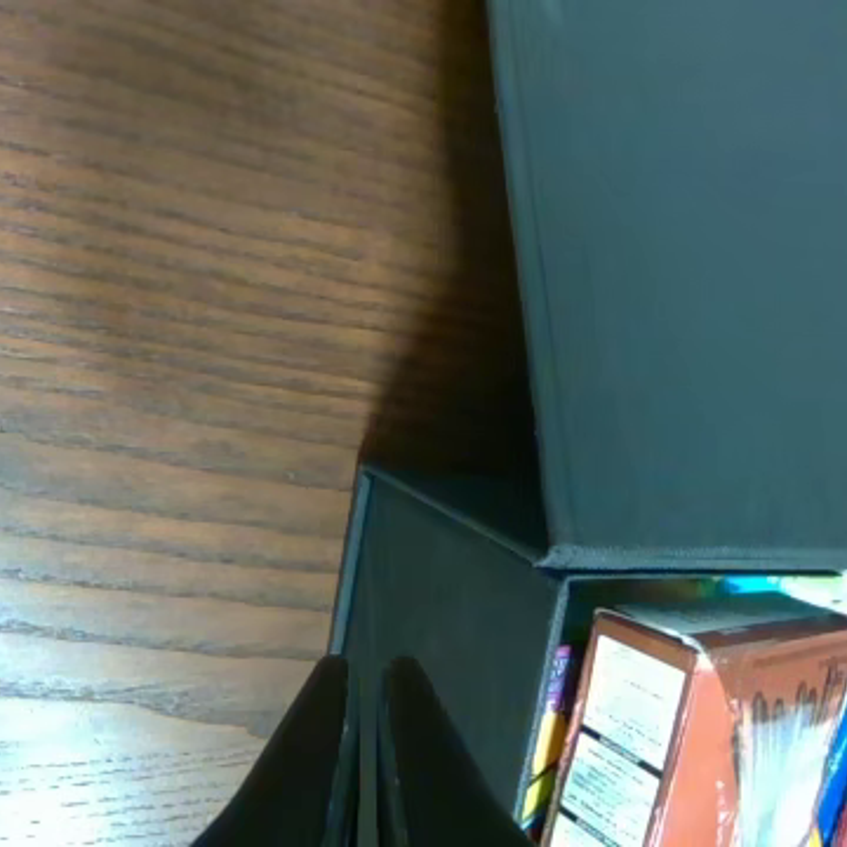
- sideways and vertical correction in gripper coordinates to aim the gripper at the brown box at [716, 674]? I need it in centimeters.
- Right by 6.6 cm, down by 3.1 cm.
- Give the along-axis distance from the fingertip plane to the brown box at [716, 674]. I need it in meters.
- Approximately 0.035 m.
